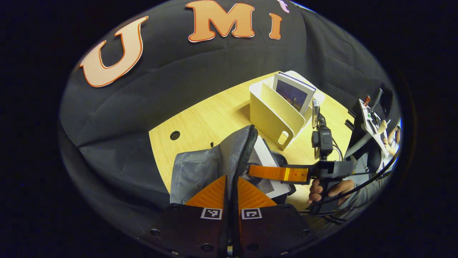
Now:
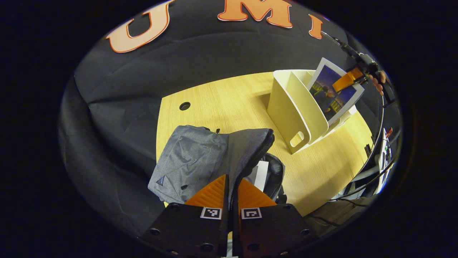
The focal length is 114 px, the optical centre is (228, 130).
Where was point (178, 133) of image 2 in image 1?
[179, 161]
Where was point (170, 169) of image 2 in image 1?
[185, 193]
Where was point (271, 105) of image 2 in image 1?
[252, 115]
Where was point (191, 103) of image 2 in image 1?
[180, 131]
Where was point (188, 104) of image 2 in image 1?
[177, 132]
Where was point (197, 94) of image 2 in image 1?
[183, 121]
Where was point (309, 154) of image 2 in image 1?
[297, 146]
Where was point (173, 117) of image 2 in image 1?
[168, 148]
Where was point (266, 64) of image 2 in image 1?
[237, 78]
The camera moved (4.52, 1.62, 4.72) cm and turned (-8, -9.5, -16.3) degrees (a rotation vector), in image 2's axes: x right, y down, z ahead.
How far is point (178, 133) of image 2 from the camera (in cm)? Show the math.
Match in image 1: (179, 161)
Lens distortion: too large to triangulate
Depth ≈ 38.2 cm
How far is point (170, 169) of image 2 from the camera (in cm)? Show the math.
Match in image 1: (185, 193)
Lens distortion: too large to triangulate
Depth ≈ 30.9 cm
